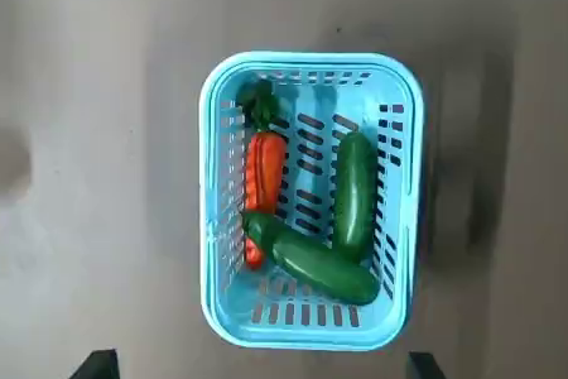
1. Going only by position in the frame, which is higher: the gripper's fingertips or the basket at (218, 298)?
The basket at (218, 298).
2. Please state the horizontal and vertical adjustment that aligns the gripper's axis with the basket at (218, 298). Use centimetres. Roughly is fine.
6 cm left, 9 cm down.
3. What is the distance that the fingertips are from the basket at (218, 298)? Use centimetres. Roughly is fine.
33 cm.
